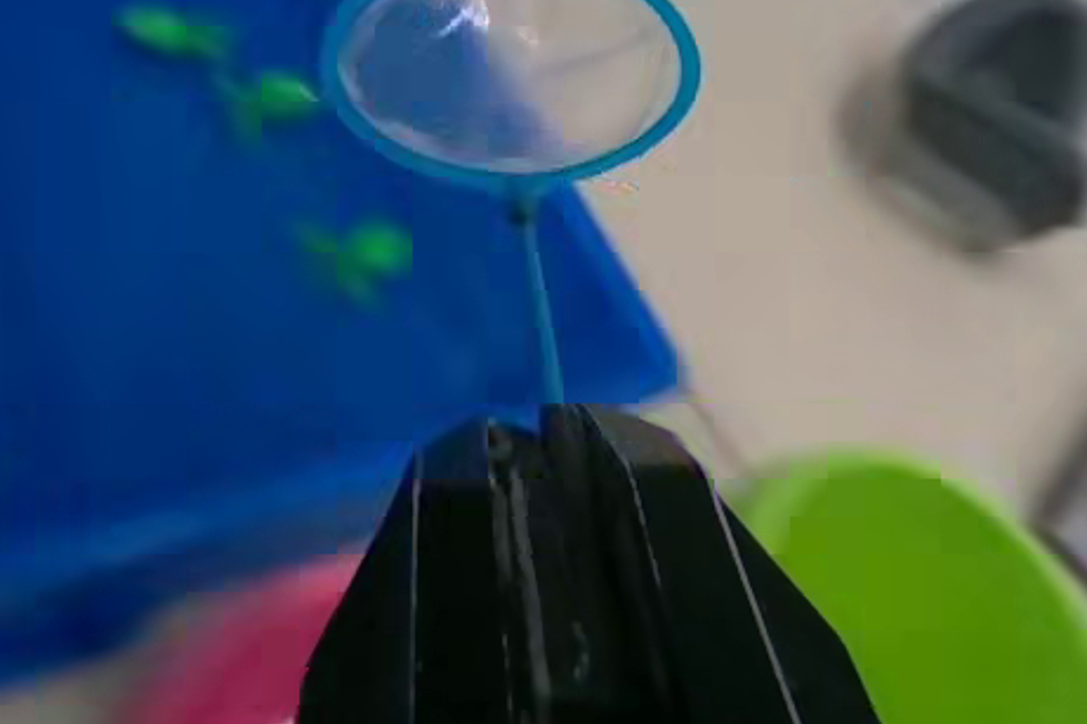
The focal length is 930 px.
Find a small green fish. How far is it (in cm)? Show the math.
Position in the image: (170, 34)
Opposite edges: (120, 17), (226, 50)
Size in pixels = sqrt((226 - 120)^2 + (50 - 17)^2) = 111 px
Physical size ≈ 3.9 cm
Depth = focal length * physical size / size in pixels = 930 * 3.9 / 111 = 32.7 cm
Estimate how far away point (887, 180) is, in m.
0.476
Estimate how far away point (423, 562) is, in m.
0.066
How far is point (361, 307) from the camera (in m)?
0.302
